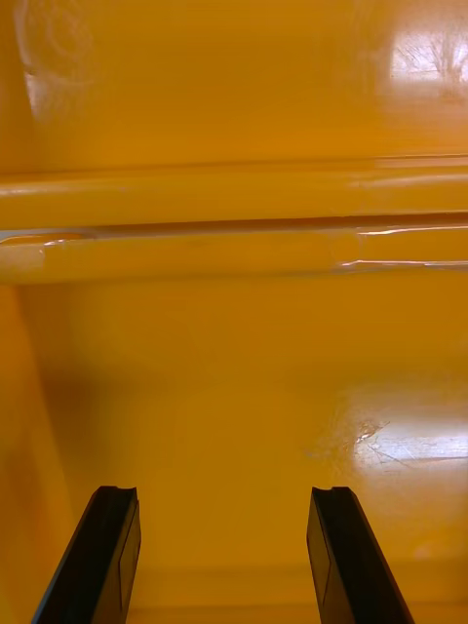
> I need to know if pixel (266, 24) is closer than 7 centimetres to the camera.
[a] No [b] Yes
a
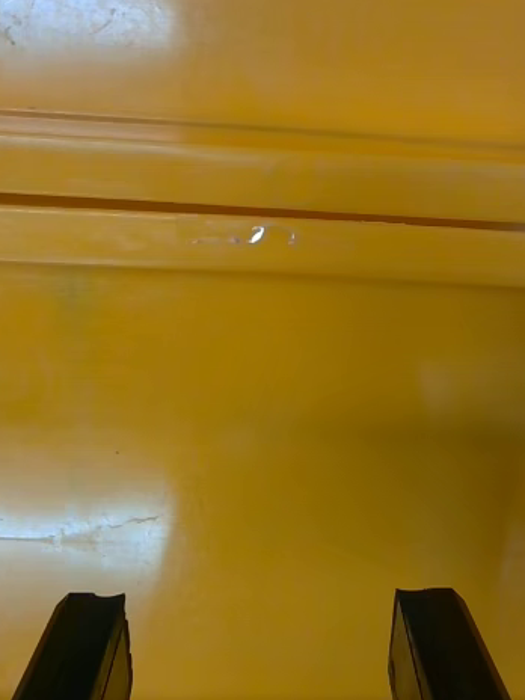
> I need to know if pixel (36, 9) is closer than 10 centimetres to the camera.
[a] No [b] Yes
a
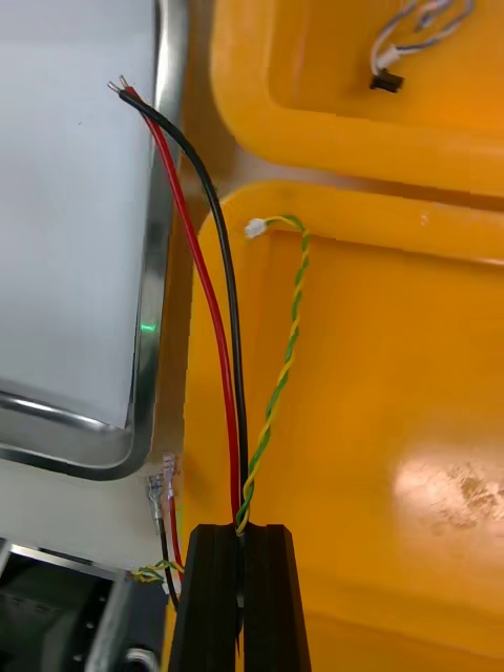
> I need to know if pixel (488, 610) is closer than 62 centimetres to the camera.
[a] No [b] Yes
b
